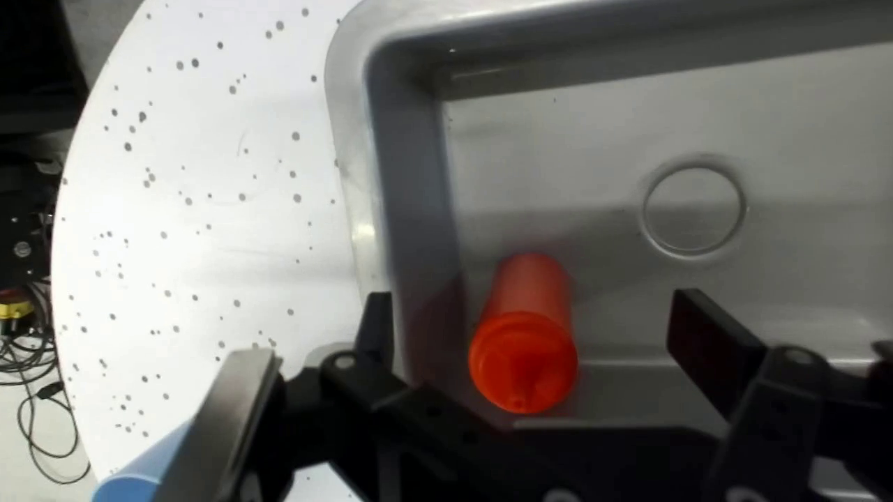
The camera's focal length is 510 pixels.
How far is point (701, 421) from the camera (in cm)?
19.3
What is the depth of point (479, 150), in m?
0.225
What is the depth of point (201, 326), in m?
0.205
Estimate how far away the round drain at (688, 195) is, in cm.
21.2
